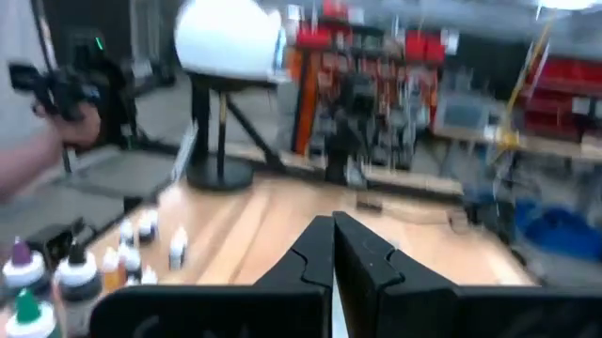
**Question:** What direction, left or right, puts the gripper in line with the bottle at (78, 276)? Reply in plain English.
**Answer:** To bring the tool in line with the bottle at (78, 276), nudge it left.

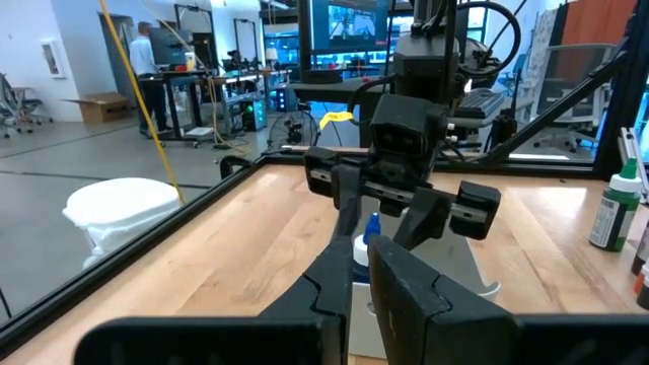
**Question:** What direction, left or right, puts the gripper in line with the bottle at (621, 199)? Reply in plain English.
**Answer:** To bring the tool in line with the bottle at (621, 199), nudge it right.

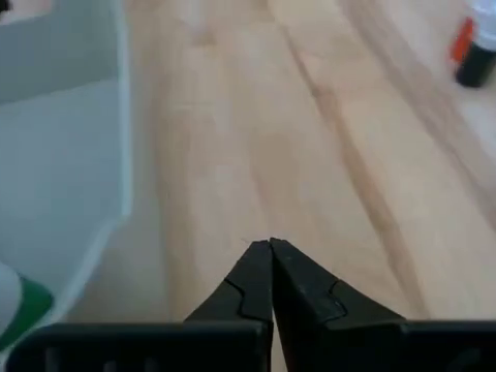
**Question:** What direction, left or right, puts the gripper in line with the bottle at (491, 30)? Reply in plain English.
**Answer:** To bring the tool in line with the bottle at (491, 30), nudge it right.

